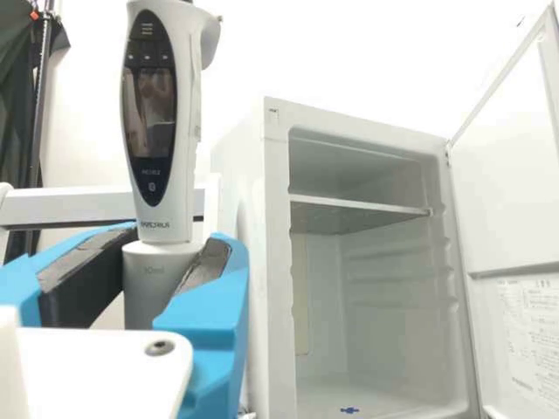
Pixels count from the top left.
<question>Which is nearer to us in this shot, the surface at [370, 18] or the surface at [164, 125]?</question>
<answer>surface at [164, 125]</answer>
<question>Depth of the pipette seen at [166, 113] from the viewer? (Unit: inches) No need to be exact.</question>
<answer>4</answer>
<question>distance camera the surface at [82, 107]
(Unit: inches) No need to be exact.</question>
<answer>50</answer>
